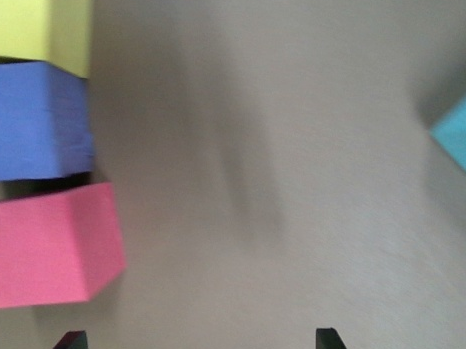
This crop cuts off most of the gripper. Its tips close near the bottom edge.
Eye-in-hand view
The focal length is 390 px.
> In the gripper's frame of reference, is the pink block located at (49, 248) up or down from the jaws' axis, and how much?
Shift 2.7 centimeters up.
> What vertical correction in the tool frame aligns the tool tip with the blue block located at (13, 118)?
Move the gripper 9.5 centimeters up.
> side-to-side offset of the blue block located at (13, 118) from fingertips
10.1 centimeters left, approximately.
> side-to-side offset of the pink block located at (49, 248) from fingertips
8.2 centimeters left, approximately.
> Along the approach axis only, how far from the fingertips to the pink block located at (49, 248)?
4.2 centimeters forward.
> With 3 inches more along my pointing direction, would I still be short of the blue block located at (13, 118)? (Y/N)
N
